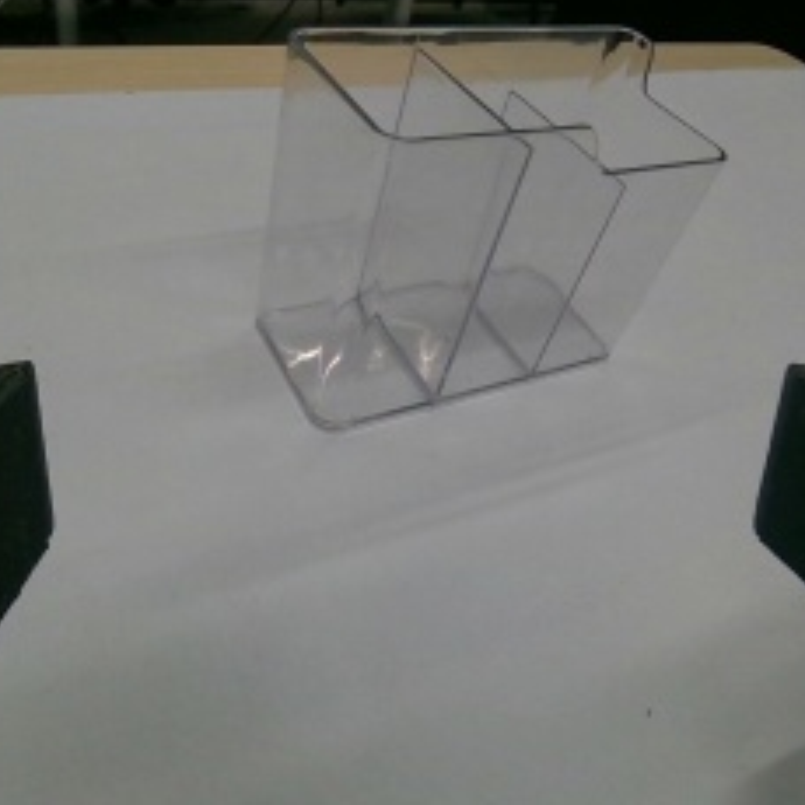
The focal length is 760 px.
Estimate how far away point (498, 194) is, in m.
0.194
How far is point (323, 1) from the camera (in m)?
2.019
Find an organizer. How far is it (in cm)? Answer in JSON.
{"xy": [491, 183], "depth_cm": 19.0}
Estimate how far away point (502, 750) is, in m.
0.177
